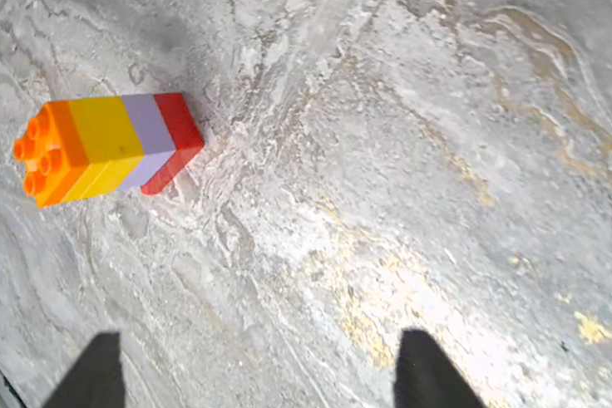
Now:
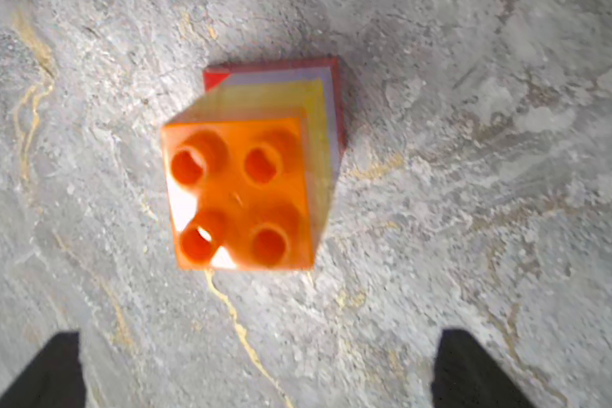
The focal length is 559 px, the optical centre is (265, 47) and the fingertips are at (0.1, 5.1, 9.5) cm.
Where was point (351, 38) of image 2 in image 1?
[182, 76]
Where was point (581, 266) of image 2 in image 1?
[340, 129]
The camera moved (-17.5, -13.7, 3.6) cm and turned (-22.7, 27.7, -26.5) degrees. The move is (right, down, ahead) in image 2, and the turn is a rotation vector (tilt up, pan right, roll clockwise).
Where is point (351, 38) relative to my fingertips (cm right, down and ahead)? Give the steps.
Match in image 1: (182, 76)
Lens distortion: small
Without the rotation = (182, 76) rotated by (22.7, -27.7, 26.5) degrees = (-102, -303)
Disparity in x = -102 - 351 = -453 px
Pixels from centre = -102 - 265 = -367 px
Depth = (focal length × move right - pixels from centre × move ahead) / disparity = (559 × (-17.5) - (-367) × 3.6) / (-453) = (-9782.5 - (-1321.2)) / (-453) = -8461.3 / (-453) = 18.7 cm
Right of the camera = (x - centre x) × depth / focal length = (351 - 265) × 18.7 / 559 = 2.9 cm
Down from the camera = (y - centre y) × depth / focal length = (38 - 47) × 18.7 / 559 = -0.3 cm
Offset = (right, down, depth) - fingertips = (2.9, -0.3, 18.7) - (0.1, 5.1, 9.5) = (2.8, -5.4, 9.2) cm
Would closing now pinch that exact spot? no
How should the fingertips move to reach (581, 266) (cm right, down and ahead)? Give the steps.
Match in image 1: (340, 129)
Lens distortion: small
Without the rotation = (340, 129) rotated by (22.7, -27.7, 26.5) degrees = (72, -134)
Disparity in x = 72 - 581 = -509 px
Pixels from centre = 72 - 265 = -193 px
Depth = (focal length × move right - pixels from centre × move ahead) / disparity = (559 × (-17.5) - (-193) × 3.6) / (-509) = (-9782.5 - (-694.8)) / (-509) = -9087.7 / (-509) = 17.9 cm
Right of the camera ≈ 10.2 cm
Down from the camera ≈ 6.5 cm
Offset = (right, down, depth) - fingertips = (10.2, 6.5, 17.9) - (0.1, 5.1, 9.5) = (10.1, 1.4, 8.4) cm
Would closing now pinch that exact spot? no
